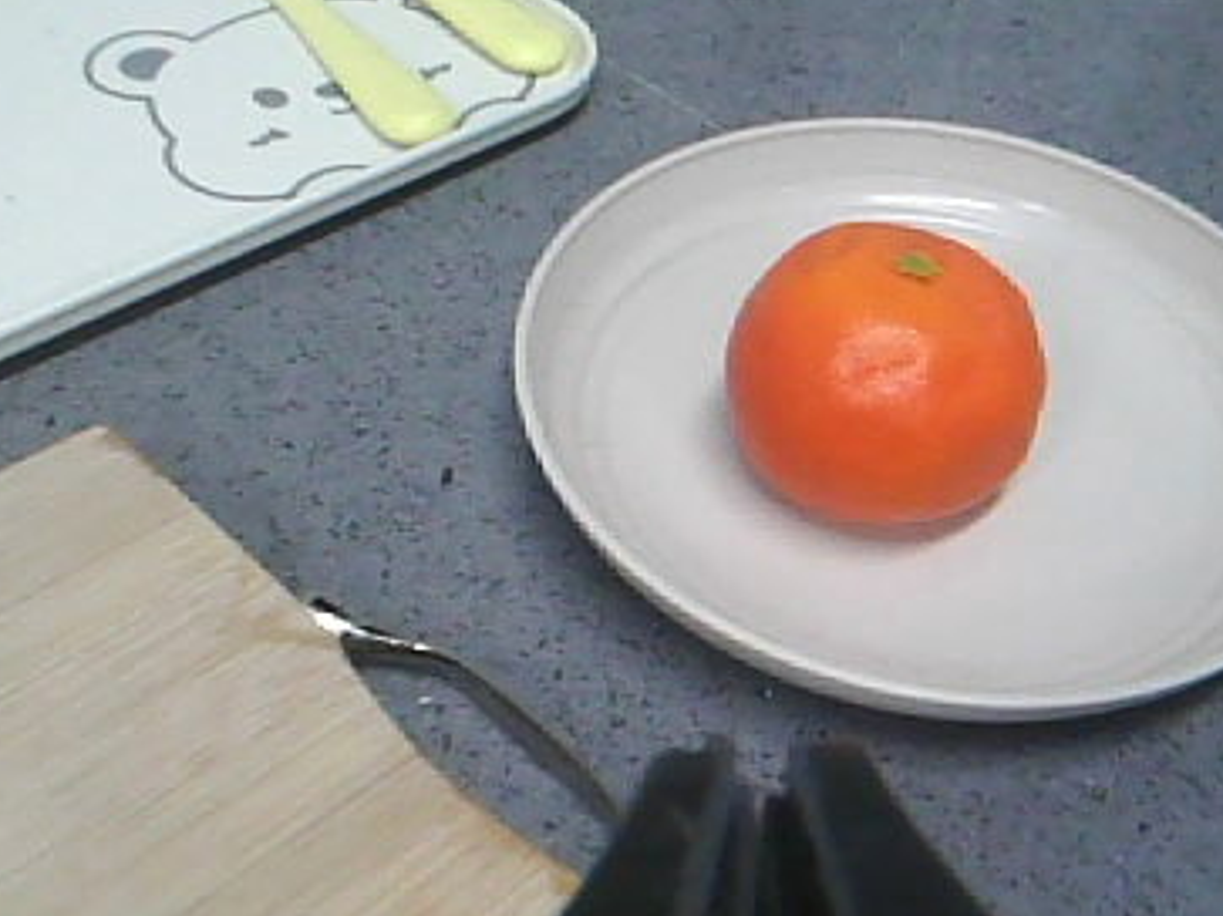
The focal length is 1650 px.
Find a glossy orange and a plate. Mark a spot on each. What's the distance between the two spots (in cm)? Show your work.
Glossy orange: pixel (884, 362), depth ~ 34.8 cm
Plate: pixel (1184, 510), depth ~ 39.6 cm
Offset across the image ~ 8.2 cm
Depth offset = 39.6 - 34.8 = 4.8 cm
Distance = sqrt(offset across the image**2 + depth offset**2) = sqrt(8.2**2 + 4.8**2) = 9.5 cm
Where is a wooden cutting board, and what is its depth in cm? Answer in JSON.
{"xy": [75, 890], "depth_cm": 28.3}
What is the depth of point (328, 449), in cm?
38.4
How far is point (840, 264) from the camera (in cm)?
36.2
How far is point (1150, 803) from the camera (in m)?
0.339
